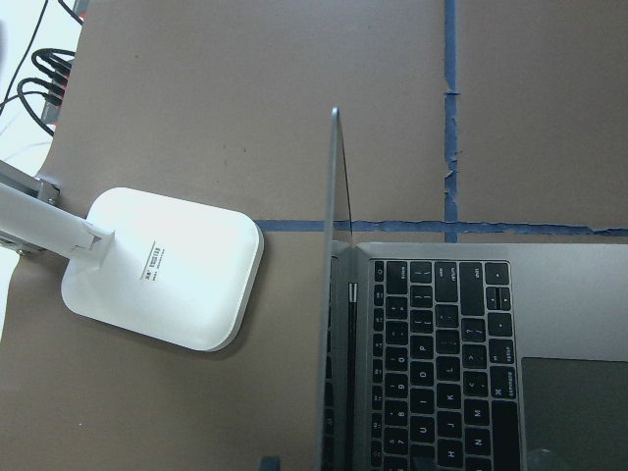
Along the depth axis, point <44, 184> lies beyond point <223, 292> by 0.060 metres.
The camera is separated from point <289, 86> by 0.443 metres.
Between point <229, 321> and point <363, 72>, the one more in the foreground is point <229, 321>.
